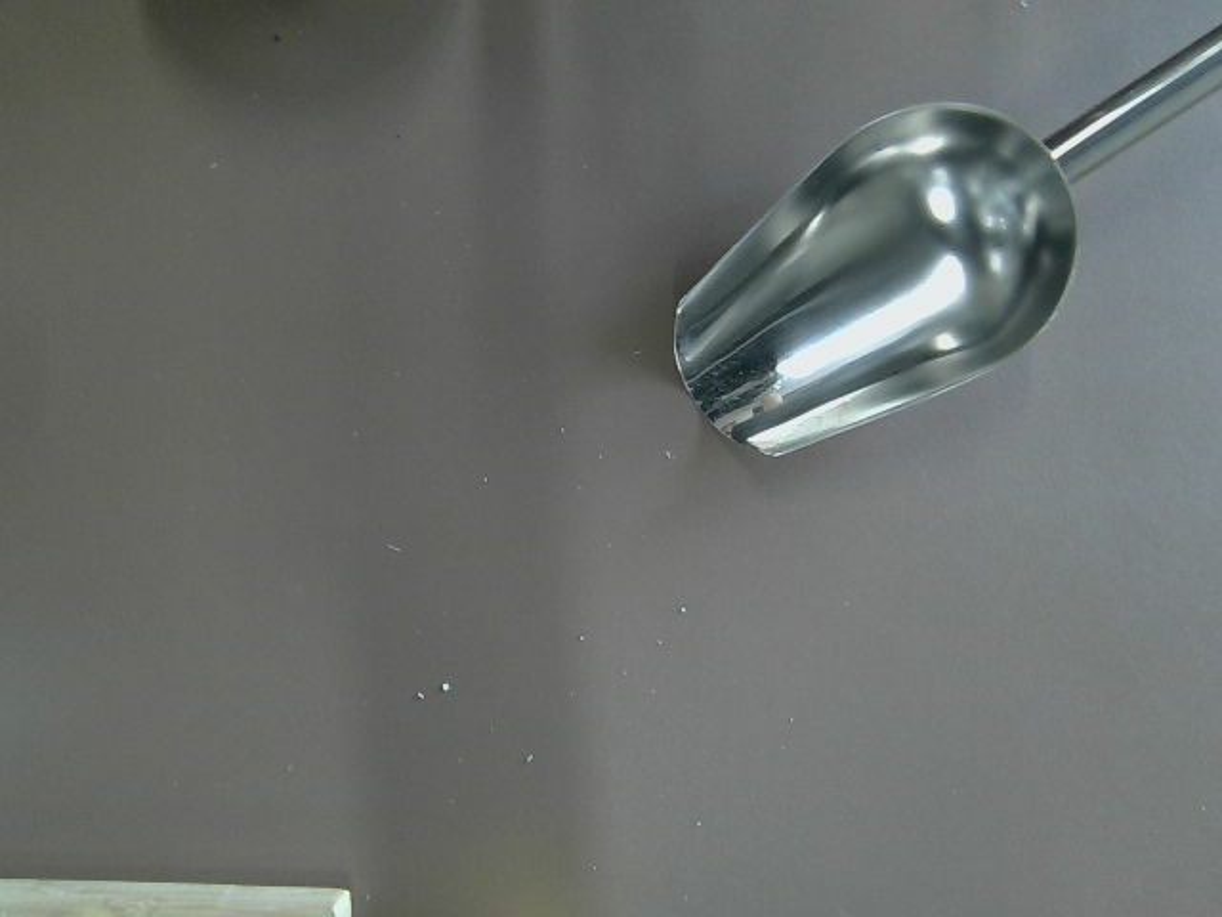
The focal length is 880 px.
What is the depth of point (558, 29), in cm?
35.6
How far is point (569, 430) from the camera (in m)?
0.357
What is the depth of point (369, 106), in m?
0.361
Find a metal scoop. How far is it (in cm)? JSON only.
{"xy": [913, 258], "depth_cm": 32.3}
